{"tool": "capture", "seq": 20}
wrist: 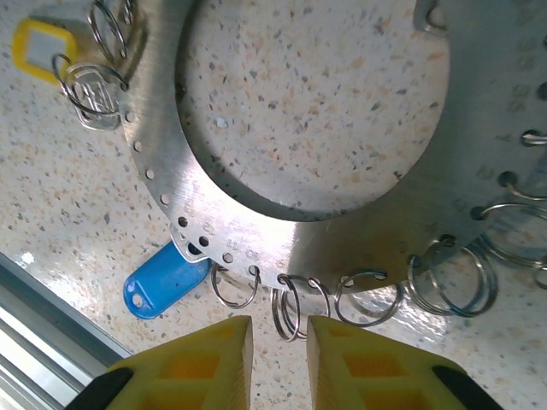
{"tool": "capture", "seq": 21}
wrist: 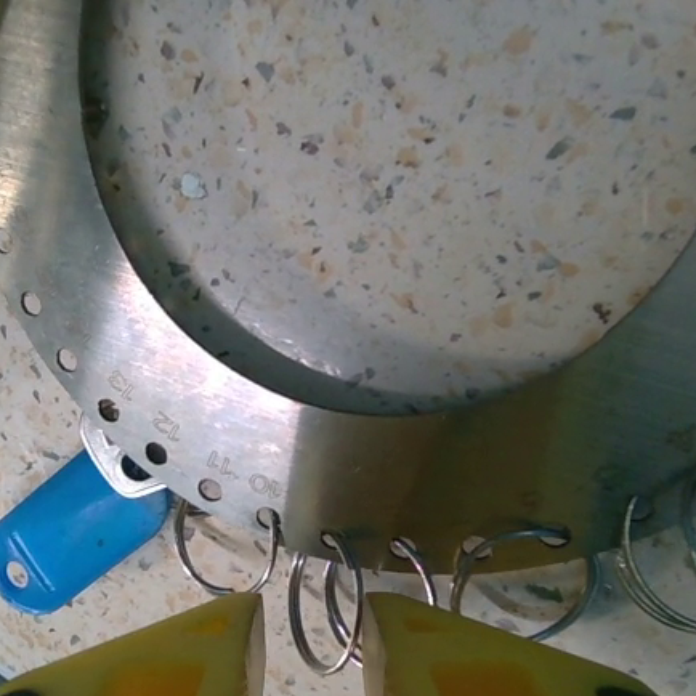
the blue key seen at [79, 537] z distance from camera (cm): 12
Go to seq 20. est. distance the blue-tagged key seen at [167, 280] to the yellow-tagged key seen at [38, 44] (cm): 11
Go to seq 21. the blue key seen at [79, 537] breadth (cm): 2
